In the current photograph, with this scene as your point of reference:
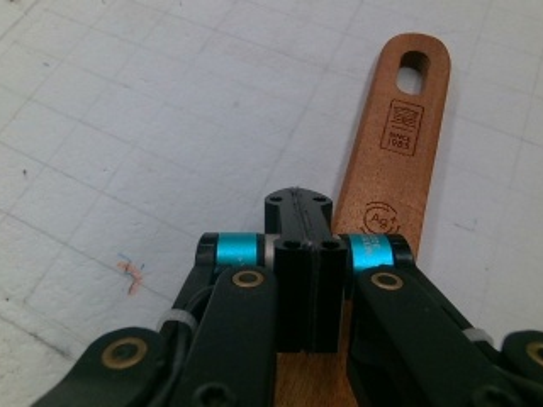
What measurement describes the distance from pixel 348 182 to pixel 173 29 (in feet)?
0.314

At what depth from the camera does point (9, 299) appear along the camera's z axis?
105 millimetres

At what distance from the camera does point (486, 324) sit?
0.104 metres

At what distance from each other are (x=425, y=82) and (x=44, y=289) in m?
0.140

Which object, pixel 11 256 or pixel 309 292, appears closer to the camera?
pixel 309 292

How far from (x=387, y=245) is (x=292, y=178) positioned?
0.050 metres

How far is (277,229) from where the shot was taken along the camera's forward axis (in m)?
0.090

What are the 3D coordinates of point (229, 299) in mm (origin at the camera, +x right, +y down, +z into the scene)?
(-7, 16, 62)

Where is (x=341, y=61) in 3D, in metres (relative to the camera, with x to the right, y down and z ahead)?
(0.027, -0.054, 0.140)

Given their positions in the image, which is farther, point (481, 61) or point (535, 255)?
point (481, 61)

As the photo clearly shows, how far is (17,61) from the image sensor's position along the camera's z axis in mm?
140

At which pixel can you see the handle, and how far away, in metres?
(396, 161), 0.114 metres

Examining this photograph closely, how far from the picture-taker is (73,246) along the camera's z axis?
0.112 metres

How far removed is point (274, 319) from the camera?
58 millimetres

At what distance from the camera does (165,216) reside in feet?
0.380

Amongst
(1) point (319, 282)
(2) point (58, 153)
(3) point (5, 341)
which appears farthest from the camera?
(2) point (58, 153)

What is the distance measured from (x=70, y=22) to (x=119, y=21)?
0.067 ft

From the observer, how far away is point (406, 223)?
0.107m
